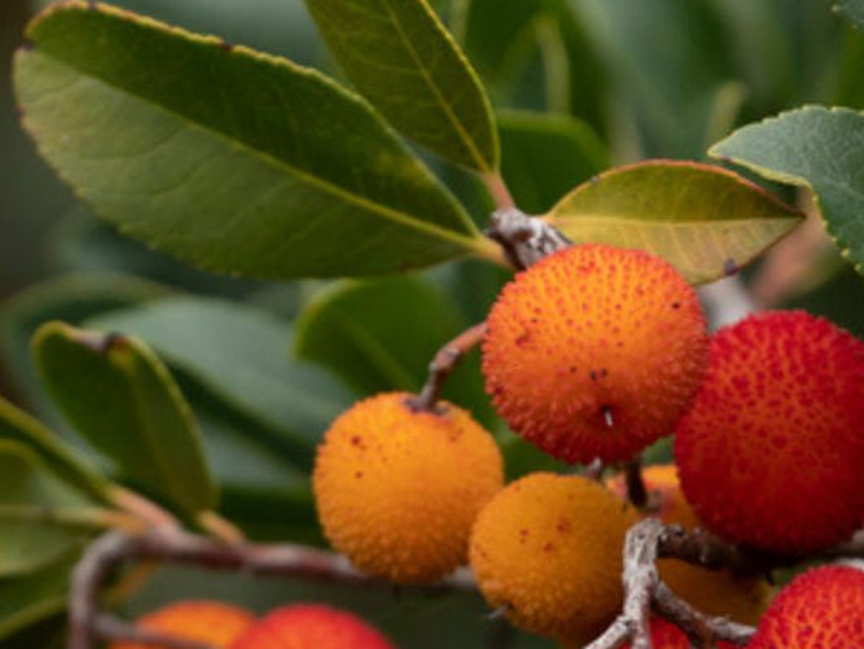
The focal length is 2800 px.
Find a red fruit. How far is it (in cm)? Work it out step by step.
Position in the image: (790, 434)
Opposite edges: (758, 546), (823, 319)
Apparent span = sqrt((823 - 758)^2 + (546 - 319)^2) = 236 px
Real span ≈ 1.9 cm
Depth = focal length * real span / apparent span = 2800 * 1.9 / 236 = 22.5 cm
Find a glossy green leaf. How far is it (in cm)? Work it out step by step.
Position in the image: (229, 151)
Opposite edges: (15, 63), (491, 257)
Apparent span = sqrt((491 - 15)^2 + (257 - 63)^2) = 514 px
Real span ≈ 4.5 cm
Depth = focal length * real span / apparent span = 2800 * 4.5 / 514 = 24.5 cm
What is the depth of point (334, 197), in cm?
24.7
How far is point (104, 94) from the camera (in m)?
0.25
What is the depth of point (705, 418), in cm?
22.5
